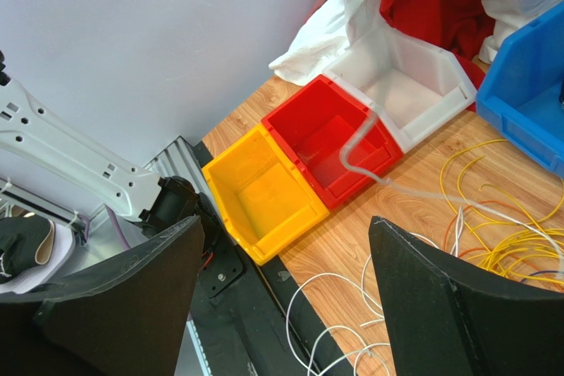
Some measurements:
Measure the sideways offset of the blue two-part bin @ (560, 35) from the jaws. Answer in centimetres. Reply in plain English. Centering the tool tip on the blue two-part bin @ (560, 35) calls for a sideways translation of 29.4 cm right.
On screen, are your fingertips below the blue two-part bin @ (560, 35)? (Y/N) Y.
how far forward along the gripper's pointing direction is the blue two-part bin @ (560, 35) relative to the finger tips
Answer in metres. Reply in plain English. In the gripper's forward direction, the gap from the tips to the blue two-part bin @ (560, 35) measures 0.271 m.
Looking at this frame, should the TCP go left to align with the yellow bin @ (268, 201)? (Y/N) Y
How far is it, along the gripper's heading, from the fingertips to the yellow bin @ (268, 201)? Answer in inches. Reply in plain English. The approach-axis offset between the TCP and the yellow bin @ (268, 201) is 9.6 in.
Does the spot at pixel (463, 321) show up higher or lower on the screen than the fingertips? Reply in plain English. The spot at pixel (463, 321) is lower in the photo.
